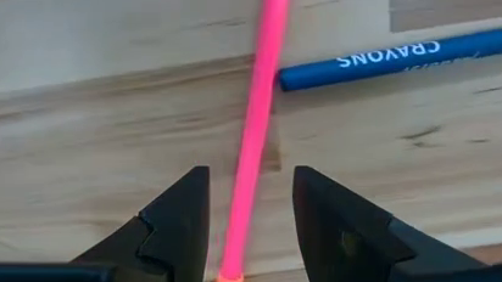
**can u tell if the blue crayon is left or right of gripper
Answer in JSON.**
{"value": "right"}

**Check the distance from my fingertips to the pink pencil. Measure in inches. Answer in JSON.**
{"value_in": 1.1}

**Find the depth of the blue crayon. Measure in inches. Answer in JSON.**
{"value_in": 4.8}

